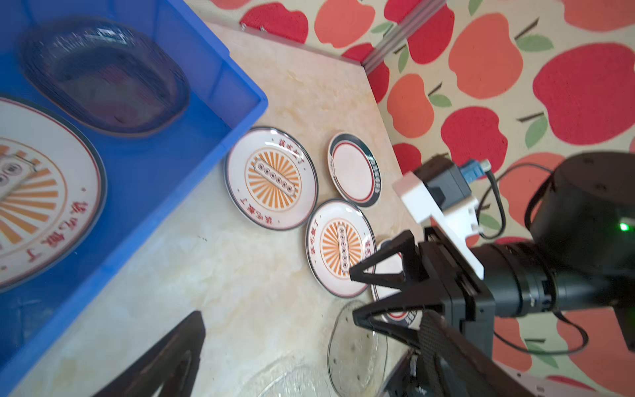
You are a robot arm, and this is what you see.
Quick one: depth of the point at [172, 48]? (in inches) 12.2 inches
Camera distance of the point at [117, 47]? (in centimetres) 28.7 centimetres
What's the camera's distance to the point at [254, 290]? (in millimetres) 331 millimetres
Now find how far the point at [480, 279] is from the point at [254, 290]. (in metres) 0.279 metres
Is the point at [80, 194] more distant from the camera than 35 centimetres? no
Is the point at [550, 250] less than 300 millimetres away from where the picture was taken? yes
